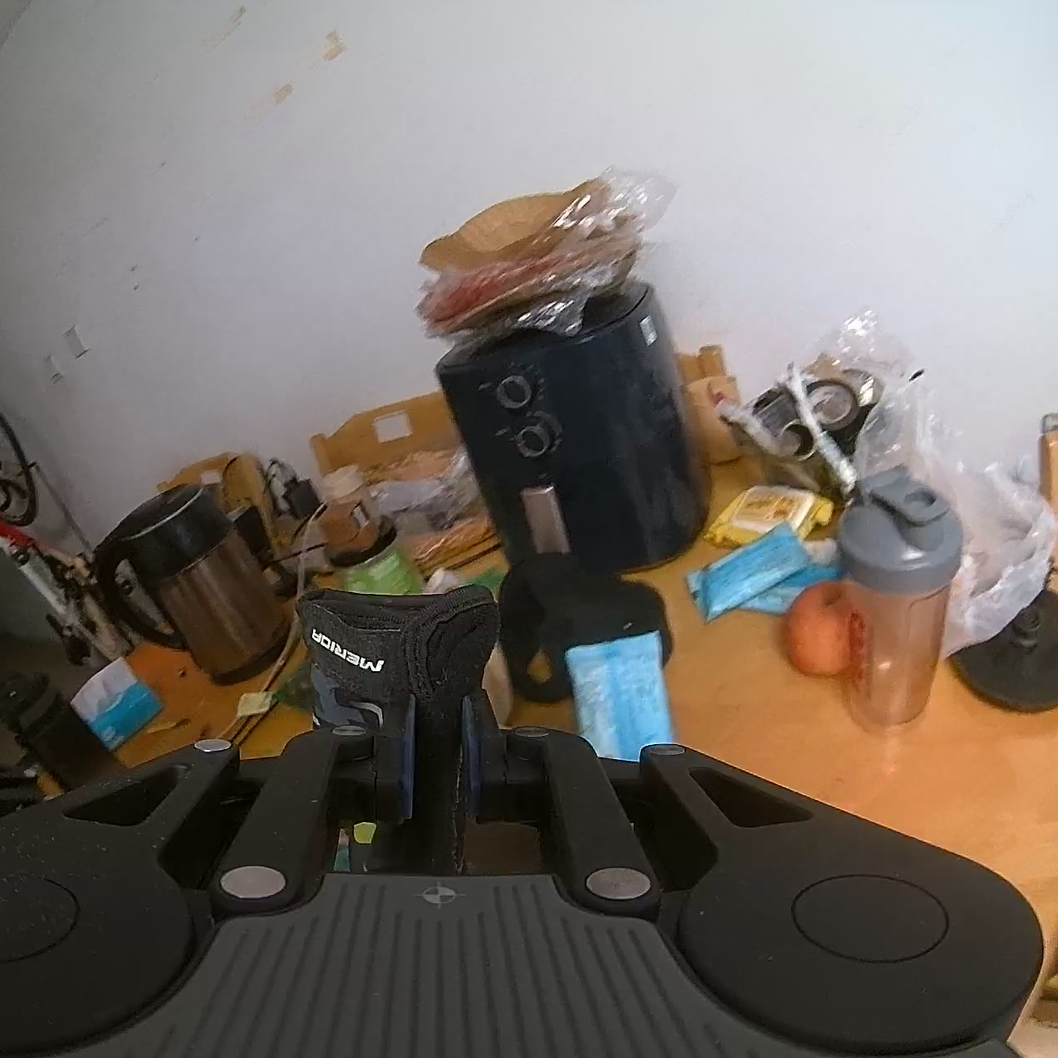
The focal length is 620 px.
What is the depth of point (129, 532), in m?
0.713
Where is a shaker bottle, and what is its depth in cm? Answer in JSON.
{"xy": [900, 538], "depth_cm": 28.4}
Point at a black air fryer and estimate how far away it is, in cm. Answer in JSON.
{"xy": [581, 414], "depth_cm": 56.6}
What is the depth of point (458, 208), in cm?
84.8
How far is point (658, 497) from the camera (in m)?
0.605
